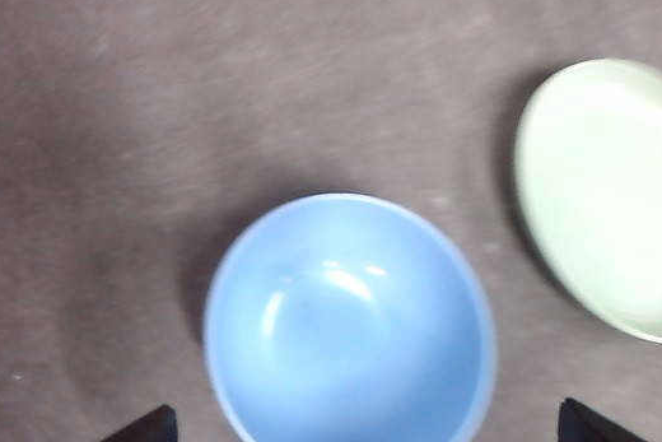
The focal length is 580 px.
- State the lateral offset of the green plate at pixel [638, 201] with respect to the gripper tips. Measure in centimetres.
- The left/right gap between the gripper fingers and the green plate at pixel [638, 201] measures 19.2 cm to the right.
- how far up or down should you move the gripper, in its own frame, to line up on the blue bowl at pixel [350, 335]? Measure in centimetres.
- The TCP, moving up or down in gripper coordinates to center on the blue bowl at pixel [350, 335], needs to go 6.6 cm down.
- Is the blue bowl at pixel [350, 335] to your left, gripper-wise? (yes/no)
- Yes
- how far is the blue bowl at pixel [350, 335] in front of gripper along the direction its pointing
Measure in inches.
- Counting only the direction the gripper points, the blue bowl at pixel [350, 335] is ahead of the jaw tips by 6.9 in.
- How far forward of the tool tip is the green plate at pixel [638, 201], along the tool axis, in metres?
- Along where the gripper points, the separation between its tips and the green plate at pixel [638, 201] is 0.305 m.
